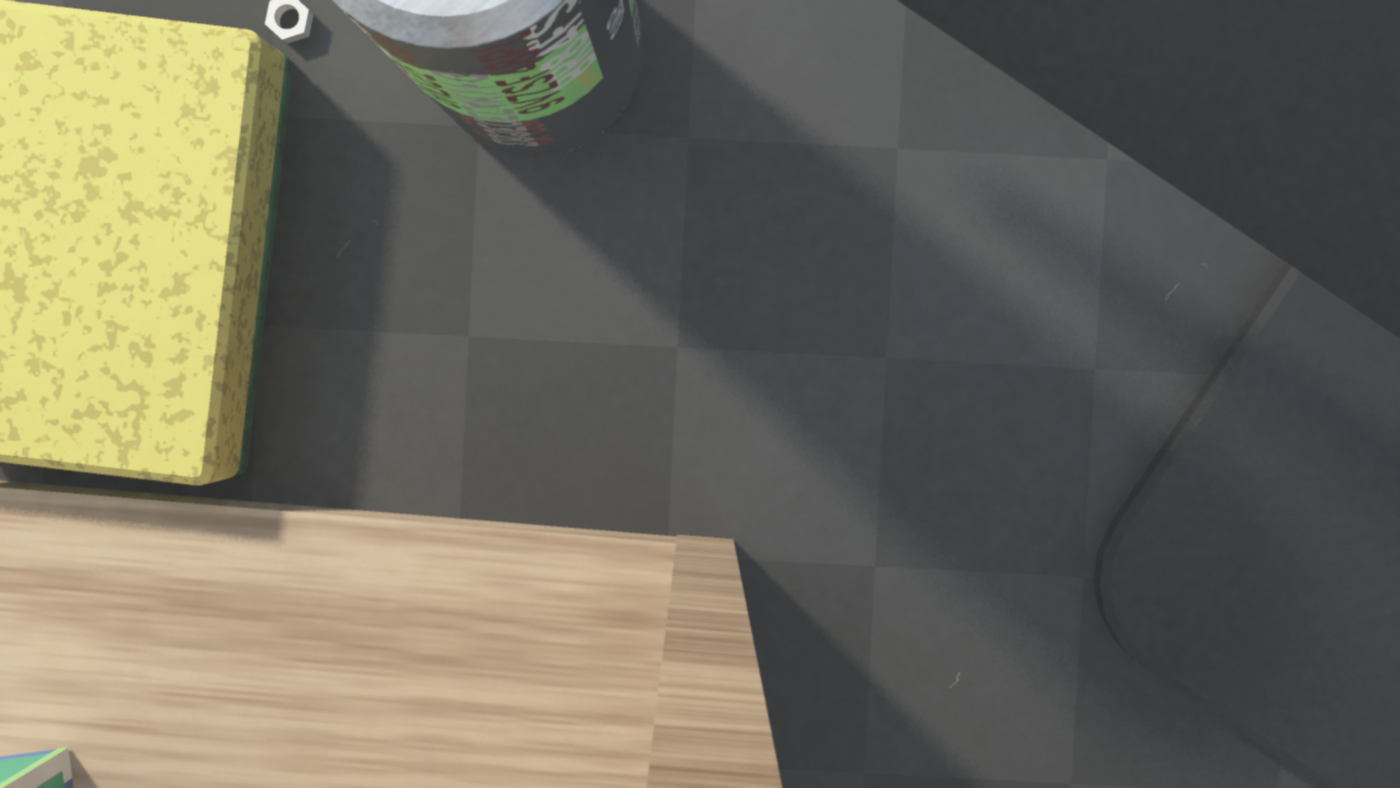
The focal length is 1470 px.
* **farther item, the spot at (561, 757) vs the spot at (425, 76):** spot at (561, 757)
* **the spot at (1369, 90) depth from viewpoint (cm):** 19.5
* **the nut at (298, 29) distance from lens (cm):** 35.9
